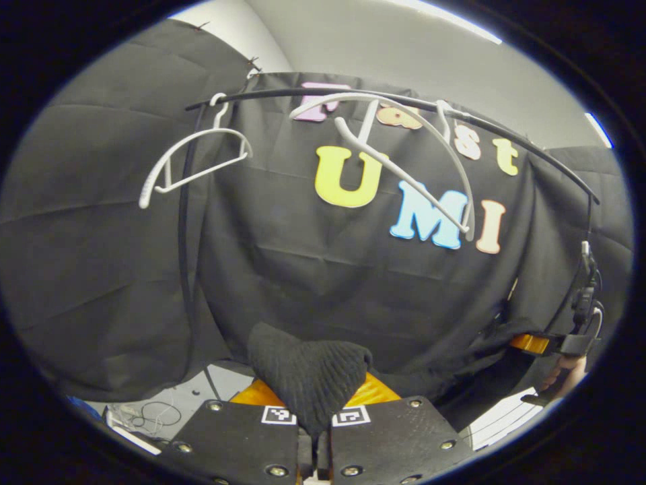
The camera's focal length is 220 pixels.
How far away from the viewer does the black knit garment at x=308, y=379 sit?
About 71 millimeters.
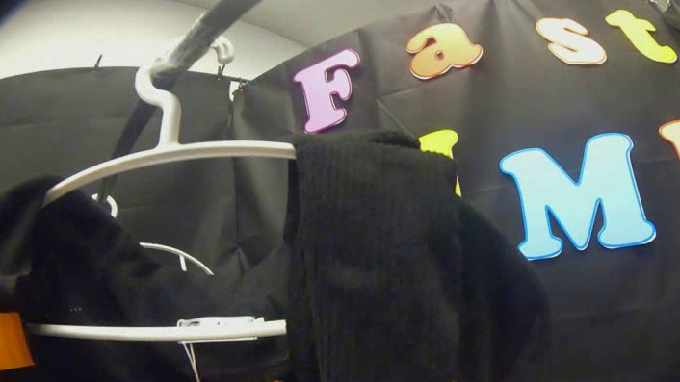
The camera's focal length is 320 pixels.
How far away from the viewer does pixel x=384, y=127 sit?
About 894 millimeters.
